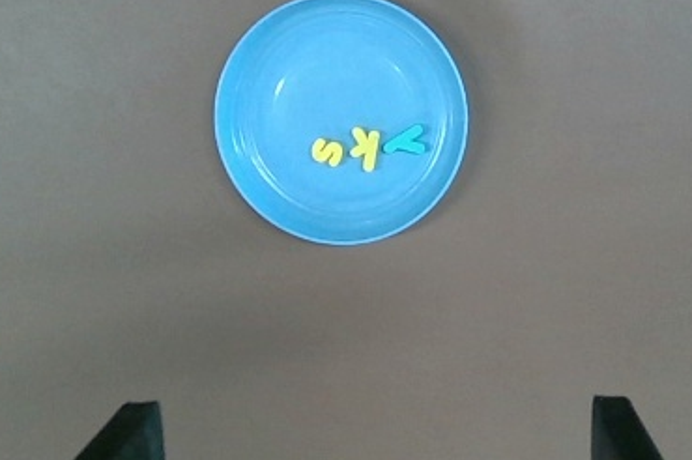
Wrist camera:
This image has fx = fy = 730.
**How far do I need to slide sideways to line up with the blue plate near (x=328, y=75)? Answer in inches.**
Left: 2.7 inches.

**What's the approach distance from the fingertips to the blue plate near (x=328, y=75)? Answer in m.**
0.427 metres.

